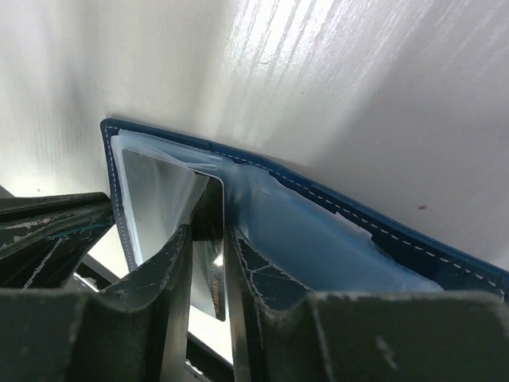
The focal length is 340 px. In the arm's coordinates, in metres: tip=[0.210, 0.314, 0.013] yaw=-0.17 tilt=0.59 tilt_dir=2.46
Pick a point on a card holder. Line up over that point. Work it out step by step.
Card holder: pixel (385, 260)
Where the gripper would land: (207, 230)
Gap right in the image ≈ 0.068 m
Gap up in the image ≈ 0.018 m (measured parallel to the ground, though from here the point appears below the landing spot)
Image right, in the arm's axes = (cos(yaw), sin(yaw)) = (cos(-0.17), sin(-0.17)) = (0.986, -0.169)
Image up, in the arm's axes = (-sin(yaw), cos(yaw)) = (0.169, 0.986)
Move = gap right · image right + gap up · image up = 0.068 · (0.986, -0.169) + 0.018 · (0.169, 0.986) = (0.070, 0.006) m
New position = tip + move = (0.210, 0.314) + (0.070, 0.006) = (0.280, 0.320) m
Distance to move = √(0.070² + 0.006²) = 0.070 m
Lined up to begin with (within 0.02 m)? 0.070 ≥ 0.02, so no
